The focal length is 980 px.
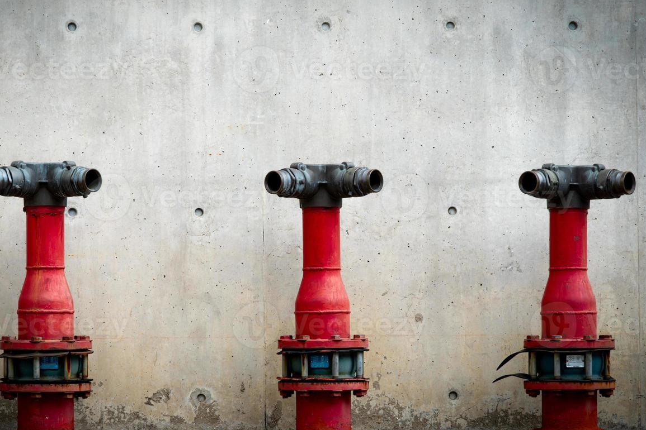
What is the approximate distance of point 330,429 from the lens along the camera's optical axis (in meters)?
7.63

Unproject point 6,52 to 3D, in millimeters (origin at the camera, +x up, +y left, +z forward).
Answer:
(1415, 2757, 8424)

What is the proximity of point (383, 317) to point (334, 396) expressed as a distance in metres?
1.21

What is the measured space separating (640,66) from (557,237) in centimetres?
202

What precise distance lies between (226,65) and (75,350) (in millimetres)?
2827

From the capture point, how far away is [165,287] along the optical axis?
8.46 metres

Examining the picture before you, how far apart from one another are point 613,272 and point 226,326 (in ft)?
11.5

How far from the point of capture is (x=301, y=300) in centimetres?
776

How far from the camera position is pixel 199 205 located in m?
8.53

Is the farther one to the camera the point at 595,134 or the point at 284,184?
the point at 595,134

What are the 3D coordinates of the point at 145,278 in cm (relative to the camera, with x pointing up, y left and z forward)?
(-55, 155, 845)

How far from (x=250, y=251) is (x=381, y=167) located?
137cm

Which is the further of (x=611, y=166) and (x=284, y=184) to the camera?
(x=611, y=166)

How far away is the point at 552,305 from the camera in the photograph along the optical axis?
311 inches

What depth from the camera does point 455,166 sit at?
8.76 meters

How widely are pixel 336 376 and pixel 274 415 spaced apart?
1.17 meters

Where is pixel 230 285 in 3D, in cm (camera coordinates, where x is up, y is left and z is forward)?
(-61, 81, 851)

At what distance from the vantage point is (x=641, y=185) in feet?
29.0

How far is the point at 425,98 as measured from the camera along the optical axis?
8741 millimetres

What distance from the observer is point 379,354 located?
8.56 metres
